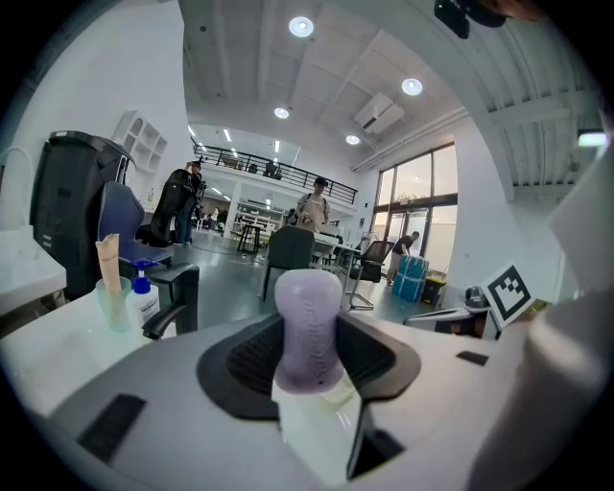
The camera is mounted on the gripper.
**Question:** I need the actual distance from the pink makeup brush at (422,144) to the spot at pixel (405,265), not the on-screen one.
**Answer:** no pink makeup brush in view

**Question:** What's the z-distance of the soap at (310,315) from the camera?
**Answer:** around 0.3 feet

